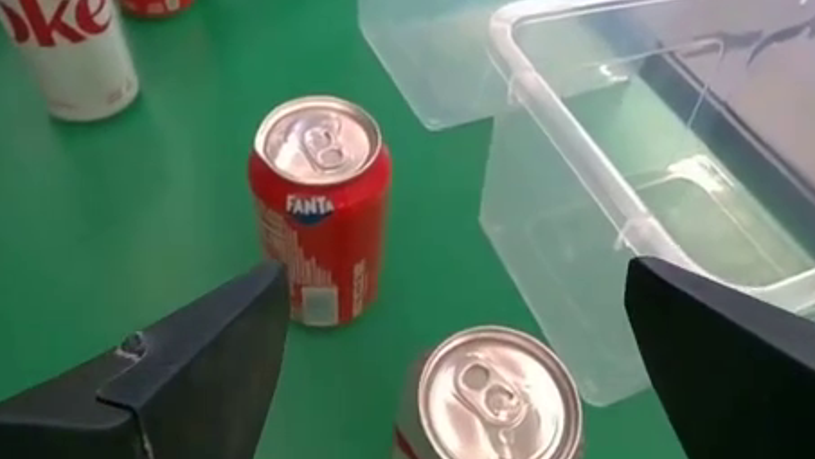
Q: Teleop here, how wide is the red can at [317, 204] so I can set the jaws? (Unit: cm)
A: 5.9 cm
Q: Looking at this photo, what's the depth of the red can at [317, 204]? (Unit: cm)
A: 24.6 cm
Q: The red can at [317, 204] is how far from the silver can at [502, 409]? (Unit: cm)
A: 11.1 cm
